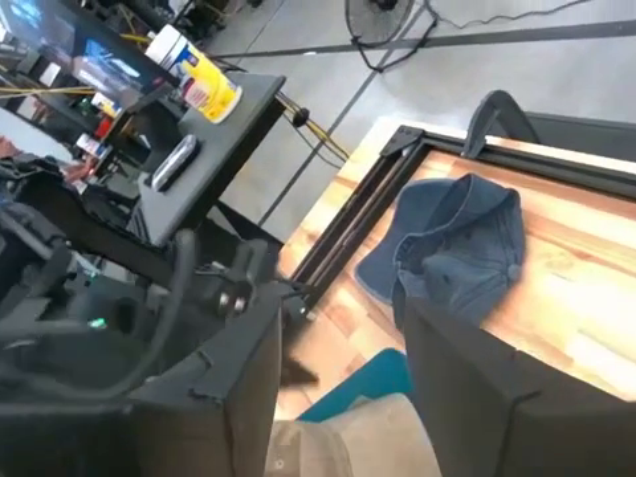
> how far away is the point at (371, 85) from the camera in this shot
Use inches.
approx. 112.1 inches
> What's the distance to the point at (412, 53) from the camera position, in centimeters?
approx. 267.8 centimeters
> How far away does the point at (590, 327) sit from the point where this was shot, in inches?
approx. 15.2 inches
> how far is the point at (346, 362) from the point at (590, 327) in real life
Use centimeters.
approx. 28.3 centimeters
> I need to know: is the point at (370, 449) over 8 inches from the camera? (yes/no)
yes
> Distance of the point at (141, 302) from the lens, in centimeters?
approx. 28.6 centimeters
